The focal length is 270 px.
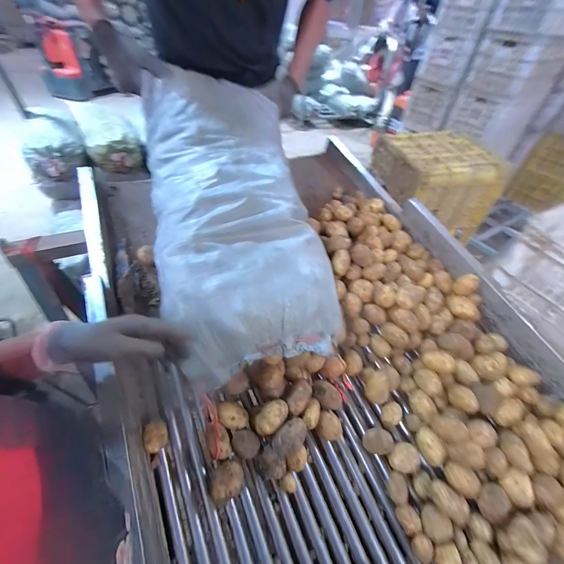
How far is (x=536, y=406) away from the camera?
1.685ft

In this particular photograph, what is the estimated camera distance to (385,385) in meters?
0.53

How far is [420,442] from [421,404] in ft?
0.22

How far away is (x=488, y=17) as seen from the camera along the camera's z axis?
150.7cm

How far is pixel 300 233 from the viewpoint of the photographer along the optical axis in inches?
20.83

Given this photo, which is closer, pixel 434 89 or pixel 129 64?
pixel 129 64

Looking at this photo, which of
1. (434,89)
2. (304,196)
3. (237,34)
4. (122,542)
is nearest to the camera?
(122,542)

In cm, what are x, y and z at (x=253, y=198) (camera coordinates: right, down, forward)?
(-5.3, -15.4, 50.8)

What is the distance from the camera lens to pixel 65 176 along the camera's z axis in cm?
155.9

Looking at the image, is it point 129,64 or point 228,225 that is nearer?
point 228,225

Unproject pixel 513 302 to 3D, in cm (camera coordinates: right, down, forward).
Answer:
(49.9, 4.4, 59.0)

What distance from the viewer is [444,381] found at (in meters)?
0.56

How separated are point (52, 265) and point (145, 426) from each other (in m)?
0.50

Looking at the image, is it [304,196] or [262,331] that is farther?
[304,196]

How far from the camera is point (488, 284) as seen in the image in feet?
2.03

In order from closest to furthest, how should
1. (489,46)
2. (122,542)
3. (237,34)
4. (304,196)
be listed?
1. (122,542)
2. (237,34)
3. (304,196)
4. (489,46)

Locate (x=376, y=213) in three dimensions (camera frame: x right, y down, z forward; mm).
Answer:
(261, -189, 757)

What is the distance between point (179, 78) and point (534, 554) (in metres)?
1.02

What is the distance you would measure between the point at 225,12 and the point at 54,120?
1550 millimetres

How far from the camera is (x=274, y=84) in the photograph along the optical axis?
29.18 inches

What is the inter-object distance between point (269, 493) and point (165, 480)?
171mm

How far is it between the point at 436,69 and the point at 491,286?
1910 millimetres

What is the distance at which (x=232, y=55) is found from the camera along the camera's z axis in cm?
70.3
